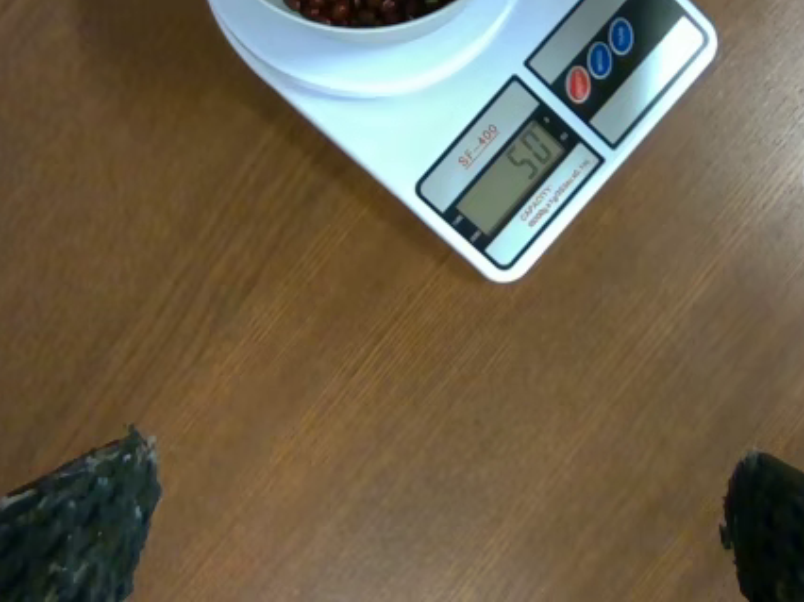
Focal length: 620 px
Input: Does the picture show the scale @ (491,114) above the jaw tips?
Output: yes
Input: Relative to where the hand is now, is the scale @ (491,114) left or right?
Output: right
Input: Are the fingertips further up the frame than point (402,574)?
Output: yes
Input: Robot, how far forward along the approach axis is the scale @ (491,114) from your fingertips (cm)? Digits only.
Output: 19.9
